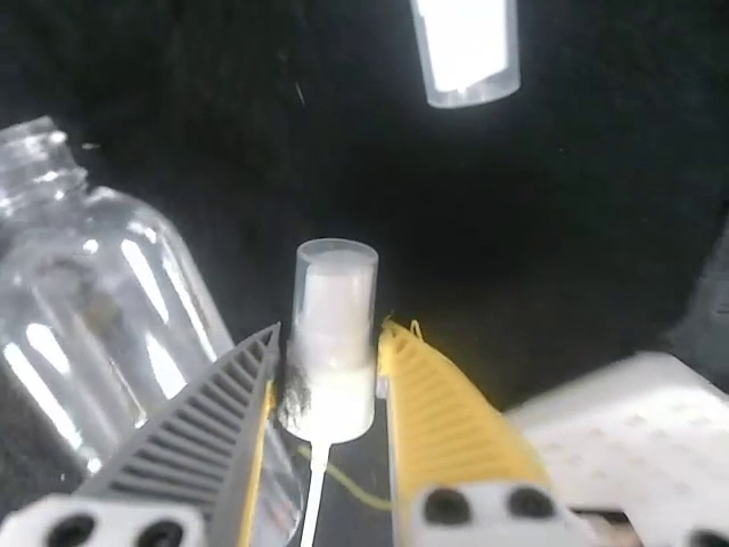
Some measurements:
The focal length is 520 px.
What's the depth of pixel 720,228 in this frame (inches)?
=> Approximately 5.2 in.
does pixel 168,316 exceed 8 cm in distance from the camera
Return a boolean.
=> true
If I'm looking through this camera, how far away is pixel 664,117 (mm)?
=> Close to 121 mm.
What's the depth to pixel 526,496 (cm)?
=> The depth is 7.8 cm.
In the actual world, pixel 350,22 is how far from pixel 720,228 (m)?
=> 0.105 m
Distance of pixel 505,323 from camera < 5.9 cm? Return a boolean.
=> false
